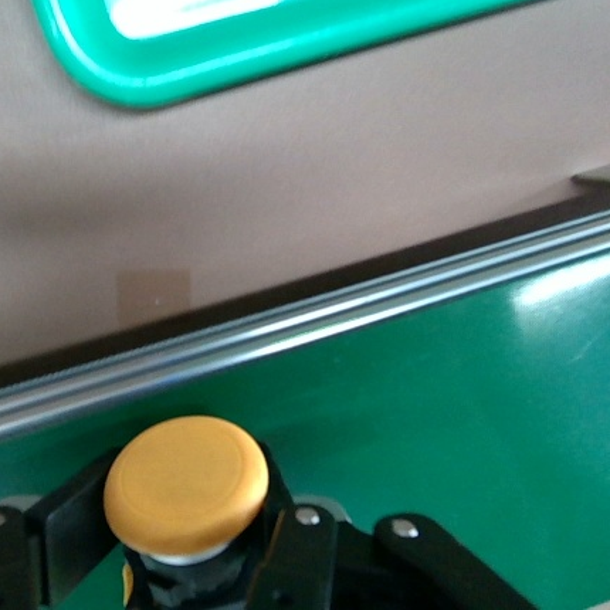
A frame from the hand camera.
Would the yellow-orange-capped button make it through a 80 mm-wide passage? yes
